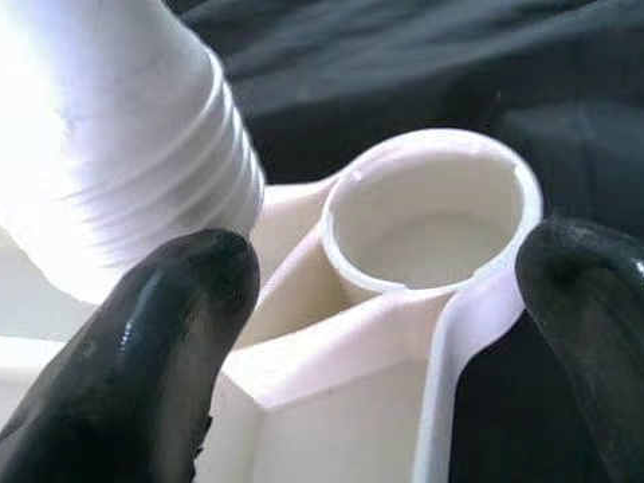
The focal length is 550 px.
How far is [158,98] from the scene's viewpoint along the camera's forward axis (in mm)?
100

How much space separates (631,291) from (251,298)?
0.062 m

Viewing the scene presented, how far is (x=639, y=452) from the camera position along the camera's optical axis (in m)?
0.069

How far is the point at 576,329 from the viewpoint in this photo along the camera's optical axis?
0.084 m

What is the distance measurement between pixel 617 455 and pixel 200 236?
0.071 m

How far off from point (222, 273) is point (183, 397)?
0.023 meters

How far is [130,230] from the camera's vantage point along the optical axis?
0.107m

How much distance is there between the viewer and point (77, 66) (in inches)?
3.68

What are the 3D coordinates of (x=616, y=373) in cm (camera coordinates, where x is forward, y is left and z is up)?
(7.4, -4.1, -1.8)

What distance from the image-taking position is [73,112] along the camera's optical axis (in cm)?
9.6

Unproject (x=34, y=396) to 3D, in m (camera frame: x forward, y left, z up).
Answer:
(0.062, 0.032, -0.017)

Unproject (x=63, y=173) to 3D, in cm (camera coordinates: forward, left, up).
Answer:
(10.0, 4.6, 1.2)

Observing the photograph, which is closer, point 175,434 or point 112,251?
point 175,434

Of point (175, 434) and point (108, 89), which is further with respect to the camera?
point (108, 89)

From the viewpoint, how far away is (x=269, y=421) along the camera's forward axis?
0.547 ft

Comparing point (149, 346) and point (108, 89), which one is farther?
point (108, 89)

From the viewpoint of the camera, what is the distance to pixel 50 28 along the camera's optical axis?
0.089 m

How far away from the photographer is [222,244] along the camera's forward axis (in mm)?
91

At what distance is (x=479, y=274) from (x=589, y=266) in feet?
0.179

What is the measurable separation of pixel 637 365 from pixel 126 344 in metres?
0.063

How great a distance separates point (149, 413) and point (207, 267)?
27 mm
